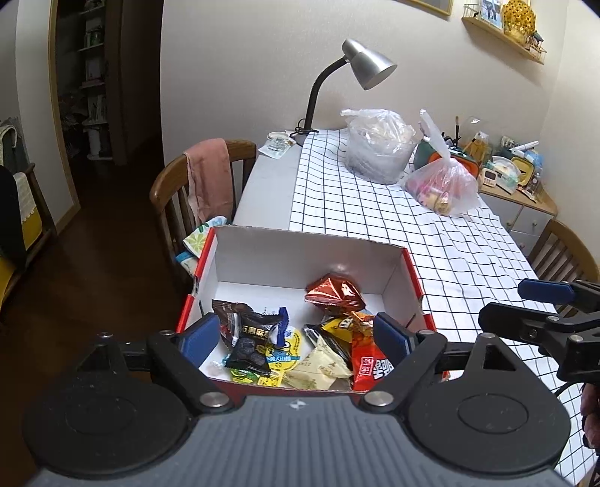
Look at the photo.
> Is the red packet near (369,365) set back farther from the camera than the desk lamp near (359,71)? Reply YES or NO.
NO
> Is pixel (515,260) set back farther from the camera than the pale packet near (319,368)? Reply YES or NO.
YES
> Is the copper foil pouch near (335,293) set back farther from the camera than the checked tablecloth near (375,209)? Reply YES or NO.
NO
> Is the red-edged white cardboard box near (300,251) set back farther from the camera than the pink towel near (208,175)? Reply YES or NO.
NO
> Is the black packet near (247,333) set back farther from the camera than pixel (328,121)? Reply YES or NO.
NO
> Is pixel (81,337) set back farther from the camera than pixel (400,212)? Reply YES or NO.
YES
